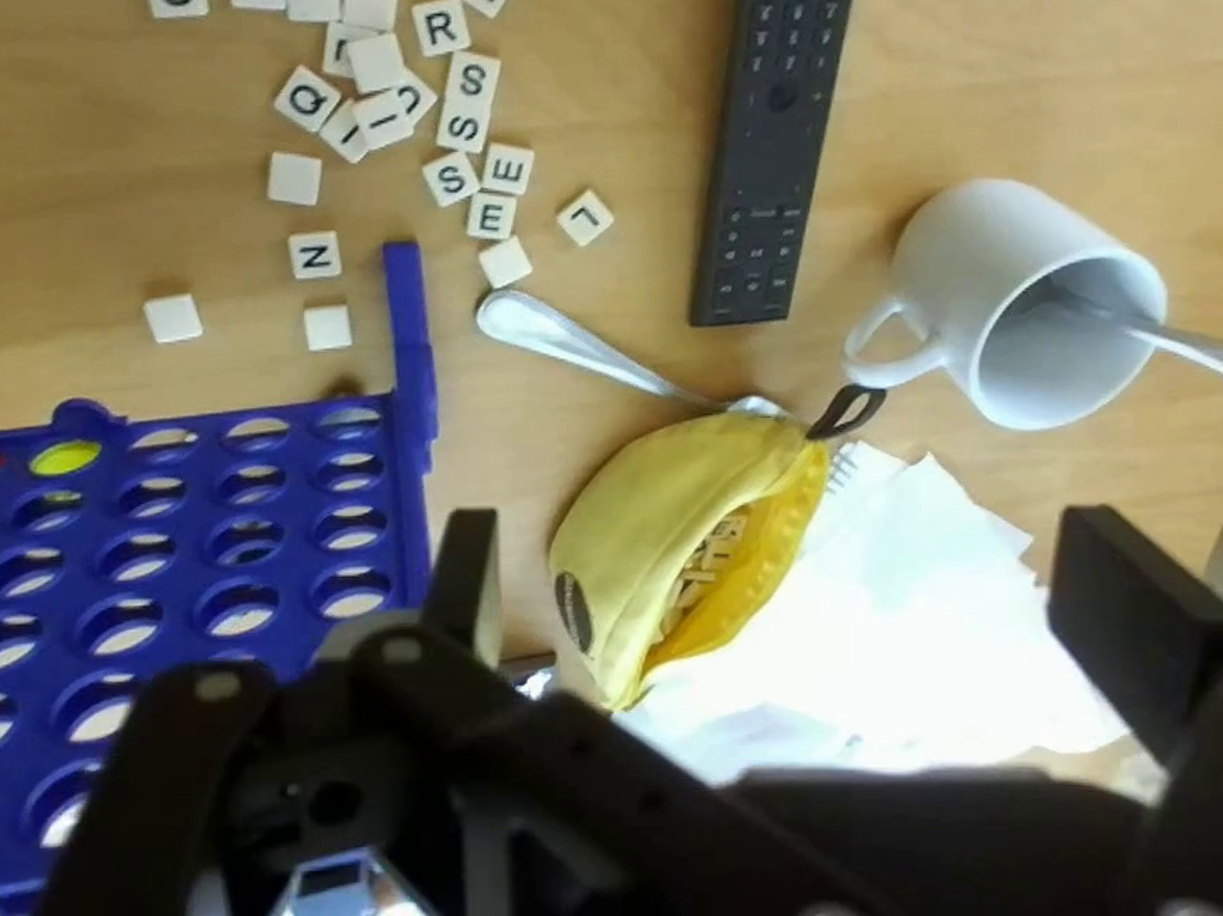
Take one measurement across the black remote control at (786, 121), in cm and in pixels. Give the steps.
Actual span ≈ 4.6 cm
Endpoints: (721, 108), (826, 129)
Apparent span = √((826 − 721)² + (129 − 108)²) = 107 px
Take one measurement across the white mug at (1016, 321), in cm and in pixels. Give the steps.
Actual span ≈ 11.1 cm
Endpoints: (895, 259), (1131, 381)
Apparent span = √((1131 − 895)² + (381 − 259)²) = 266 px
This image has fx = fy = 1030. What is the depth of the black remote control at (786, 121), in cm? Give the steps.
Depth = focal length × actual span ÷ apparent span = 1030 × 4.6 ÷ 107 = 44.3 cm
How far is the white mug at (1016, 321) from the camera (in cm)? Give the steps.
Depth = focal length × actual span ÷ apparent span = 1030 × 11.1 ÷ 266 = 43.0 cm
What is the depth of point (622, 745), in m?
0.092
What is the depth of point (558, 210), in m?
0.451
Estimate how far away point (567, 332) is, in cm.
48.4
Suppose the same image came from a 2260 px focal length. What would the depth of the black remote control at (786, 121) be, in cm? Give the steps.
Depth = focal length × actual span ÷ apparent span = 2260 × 4.6 ÷ 107 = 97.2 cm
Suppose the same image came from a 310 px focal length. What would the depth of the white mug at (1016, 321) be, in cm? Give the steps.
Depth = focal length × actual span ÷ apparent span = 310 × 11.1 ÷ 266 = 12.9 cm
